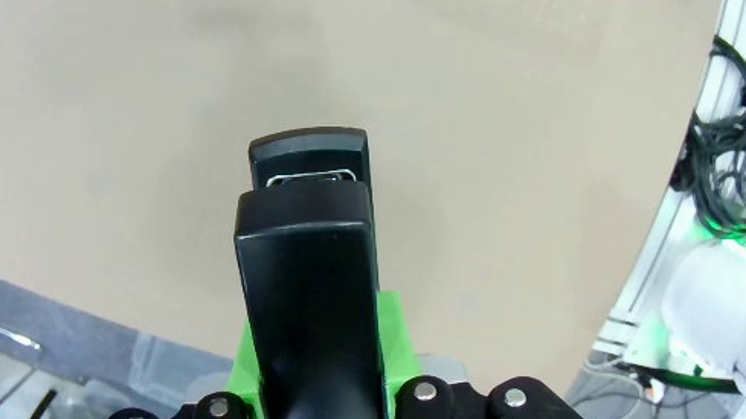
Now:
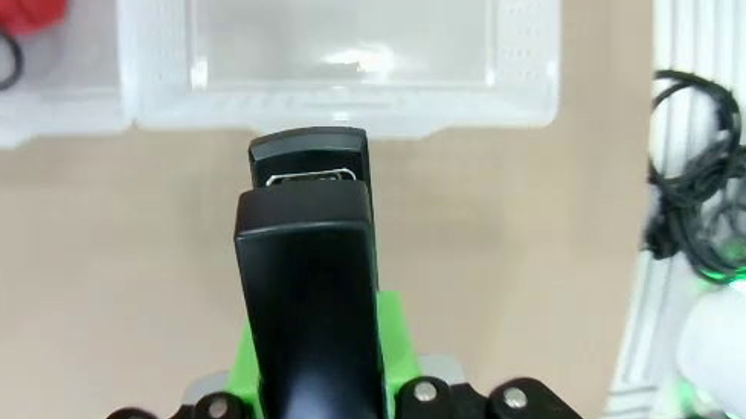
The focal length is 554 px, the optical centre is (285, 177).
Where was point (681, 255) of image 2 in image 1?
[692, 194]
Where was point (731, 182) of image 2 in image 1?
[741, 154]
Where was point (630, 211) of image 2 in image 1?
[689, 92]
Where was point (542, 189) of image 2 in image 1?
[632, 40]
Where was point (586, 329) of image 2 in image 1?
[635, 184]
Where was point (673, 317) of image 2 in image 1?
[668, 257]
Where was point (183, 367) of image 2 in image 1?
[287, 93]
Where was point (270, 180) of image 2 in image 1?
on the gripper
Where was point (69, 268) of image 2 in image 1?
out of view
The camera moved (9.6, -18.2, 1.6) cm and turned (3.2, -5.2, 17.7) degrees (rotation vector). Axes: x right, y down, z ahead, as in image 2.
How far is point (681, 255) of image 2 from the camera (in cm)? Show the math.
Same point in image 1: (692, 194)
Lens distortion: too large to triangulate
Estimated depth ≈ 46.5 cm
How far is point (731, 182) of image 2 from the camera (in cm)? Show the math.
Same point in image 1: (741, 154)
Lens distortion: too large to triangulate
Estimated depth ≈ 43.9 cm
